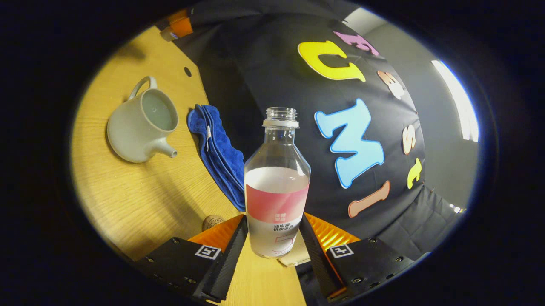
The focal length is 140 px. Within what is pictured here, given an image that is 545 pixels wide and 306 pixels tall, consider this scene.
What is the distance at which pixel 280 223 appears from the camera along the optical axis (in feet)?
0.355

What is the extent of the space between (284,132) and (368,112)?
2.304 feet

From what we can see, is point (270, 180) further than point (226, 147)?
No

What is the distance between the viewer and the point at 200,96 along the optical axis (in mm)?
440

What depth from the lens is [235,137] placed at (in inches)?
20.71

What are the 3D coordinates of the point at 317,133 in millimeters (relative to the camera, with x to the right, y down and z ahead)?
(187, -110, 545)

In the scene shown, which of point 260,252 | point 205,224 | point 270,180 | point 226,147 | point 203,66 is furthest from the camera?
point 203,66

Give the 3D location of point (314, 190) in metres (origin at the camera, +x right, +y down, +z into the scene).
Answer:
(0.186, 0.171, 0.575)

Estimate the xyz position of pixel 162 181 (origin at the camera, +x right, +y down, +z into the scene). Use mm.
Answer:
(-159, 41, 148)

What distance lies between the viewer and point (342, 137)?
55.7 centimetres

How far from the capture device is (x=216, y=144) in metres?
0.318

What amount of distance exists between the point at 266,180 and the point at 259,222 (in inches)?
1.94

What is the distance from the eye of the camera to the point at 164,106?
0.400ft

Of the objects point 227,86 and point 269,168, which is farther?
point 227,86

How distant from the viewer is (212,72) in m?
0.477

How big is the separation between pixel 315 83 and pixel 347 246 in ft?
2.074

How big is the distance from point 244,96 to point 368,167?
71.0 cm

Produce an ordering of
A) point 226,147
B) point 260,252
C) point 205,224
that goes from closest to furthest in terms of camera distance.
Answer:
1. point 260,252
2. point 205,224
3. point 226,147

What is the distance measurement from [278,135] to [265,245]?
130 millimetres

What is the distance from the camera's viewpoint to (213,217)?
21.3cm

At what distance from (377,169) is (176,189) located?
0.847m

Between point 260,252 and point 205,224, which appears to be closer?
point 260,252

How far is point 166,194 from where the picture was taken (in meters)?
0.143
